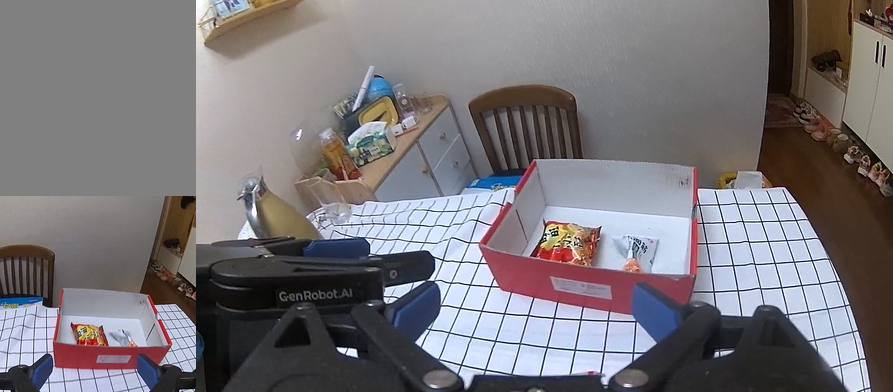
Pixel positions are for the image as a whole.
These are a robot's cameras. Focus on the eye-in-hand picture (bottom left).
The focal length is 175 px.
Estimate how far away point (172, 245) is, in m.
2.704
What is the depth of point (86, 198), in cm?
91.7
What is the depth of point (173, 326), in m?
0.615
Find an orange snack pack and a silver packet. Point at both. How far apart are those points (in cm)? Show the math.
Orange snack pack: at (89, 334), depth ≈ 46.3 cm
Silver packet: at (120, 338), depth ≈ 50.3 cm
Offset across the image ≈ 9.2 cm
Depth offset = 50.3 − 46.3 = 4.0 cm
Straight-line distance = √(offset across the image² + depth offset²) = √(9.2² + 4.0²) = 10.0 cm
